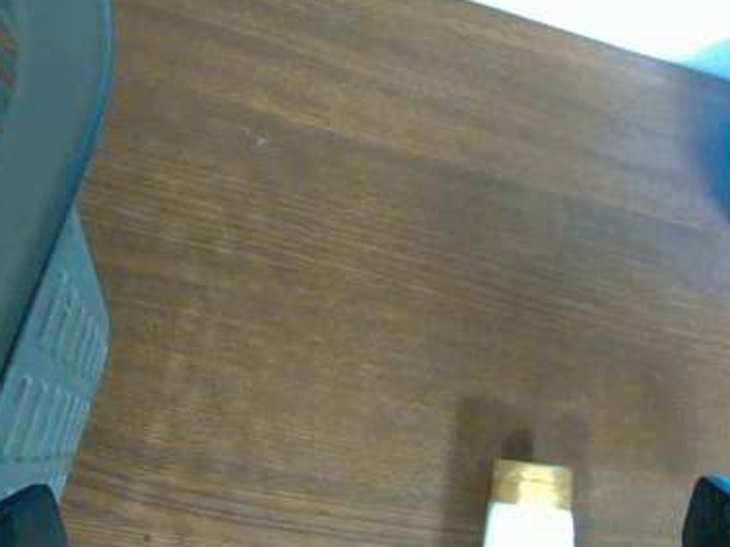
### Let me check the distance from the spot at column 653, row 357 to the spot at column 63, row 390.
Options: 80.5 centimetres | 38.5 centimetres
38.5 centimetres

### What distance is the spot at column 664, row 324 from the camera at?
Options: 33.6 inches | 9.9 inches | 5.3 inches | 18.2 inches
18.2 inches

